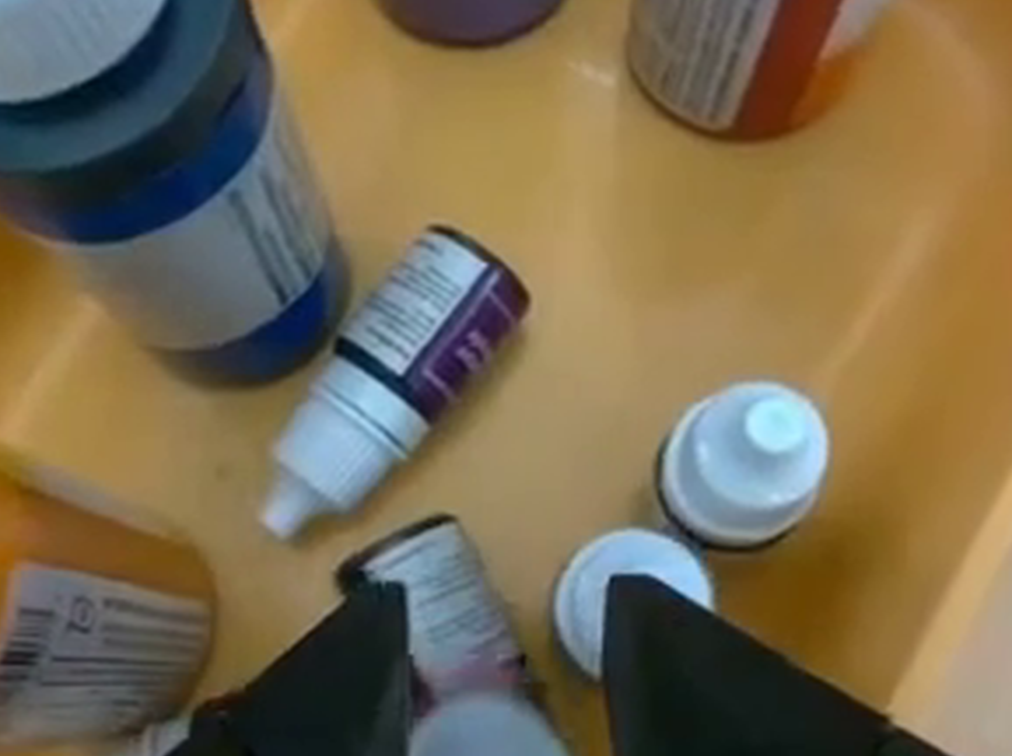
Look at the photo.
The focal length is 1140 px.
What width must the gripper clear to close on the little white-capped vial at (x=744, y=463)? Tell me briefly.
The little white-capped vial at (x=744, y=463) measures 1.8cm across.
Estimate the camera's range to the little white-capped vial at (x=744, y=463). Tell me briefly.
From the lens, the little white-capped vial at (x=744, y=463) is about 12.3cm away.
